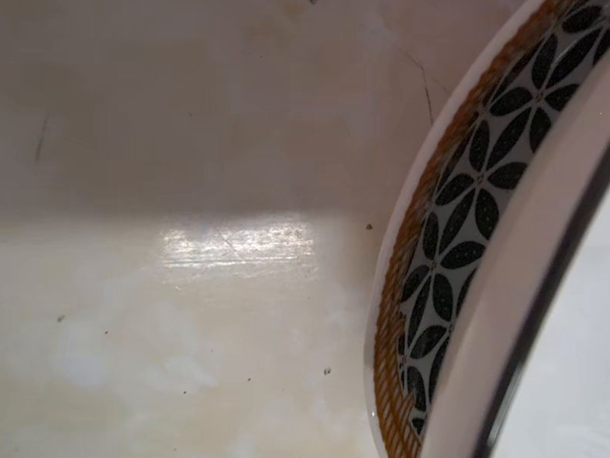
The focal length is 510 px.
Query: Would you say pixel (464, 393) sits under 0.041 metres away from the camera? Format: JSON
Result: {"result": false}
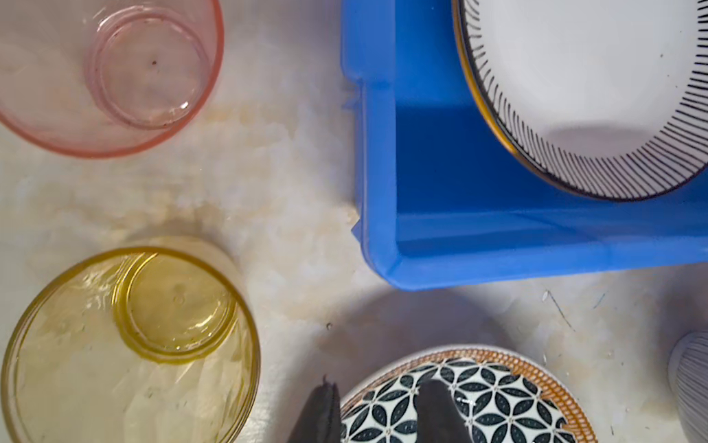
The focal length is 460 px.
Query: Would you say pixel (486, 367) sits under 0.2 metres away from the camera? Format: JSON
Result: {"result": false}
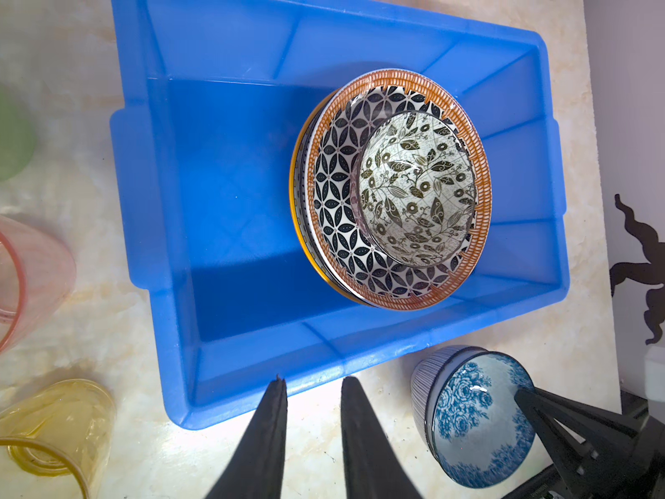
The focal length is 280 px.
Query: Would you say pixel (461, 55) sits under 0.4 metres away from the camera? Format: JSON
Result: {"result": true}
